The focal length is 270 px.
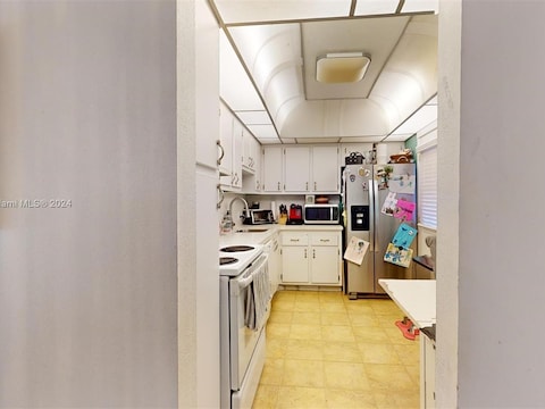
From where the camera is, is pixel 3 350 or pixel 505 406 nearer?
pixel 505 406

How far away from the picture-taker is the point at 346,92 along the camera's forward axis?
9.20 feet

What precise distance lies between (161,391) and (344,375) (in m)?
1.67

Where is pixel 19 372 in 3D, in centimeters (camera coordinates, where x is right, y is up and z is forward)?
(-73, -48, 84)

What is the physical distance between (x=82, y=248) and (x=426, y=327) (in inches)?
44.5

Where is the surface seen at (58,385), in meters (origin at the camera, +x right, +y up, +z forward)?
(-0.61, -0.52, 0.82)

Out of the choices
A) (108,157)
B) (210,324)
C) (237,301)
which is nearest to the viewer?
(108,157)

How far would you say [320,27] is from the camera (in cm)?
174

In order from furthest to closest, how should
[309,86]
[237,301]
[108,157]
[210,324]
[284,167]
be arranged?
[284,167] > [309,86] > [237,301] > [210,324] > [108,157]

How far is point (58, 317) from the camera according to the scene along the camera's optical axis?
812mm

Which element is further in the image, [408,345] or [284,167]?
[284,167]

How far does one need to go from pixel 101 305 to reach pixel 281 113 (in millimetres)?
2852

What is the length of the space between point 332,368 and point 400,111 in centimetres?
265

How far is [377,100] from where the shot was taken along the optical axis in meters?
2.98

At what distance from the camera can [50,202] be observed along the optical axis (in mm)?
807

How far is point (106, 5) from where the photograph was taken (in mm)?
776

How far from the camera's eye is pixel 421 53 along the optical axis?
197 cm

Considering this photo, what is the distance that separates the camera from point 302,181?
4308 mm

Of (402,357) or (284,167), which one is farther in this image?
(284,167)

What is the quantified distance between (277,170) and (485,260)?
3.88 m

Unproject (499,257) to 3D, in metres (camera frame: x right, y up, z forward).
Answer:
(0.47, -0.11, 0.53)

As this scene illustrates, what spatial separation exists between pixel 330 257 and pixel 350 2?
10.3 ft

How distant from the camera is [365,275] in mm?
3611
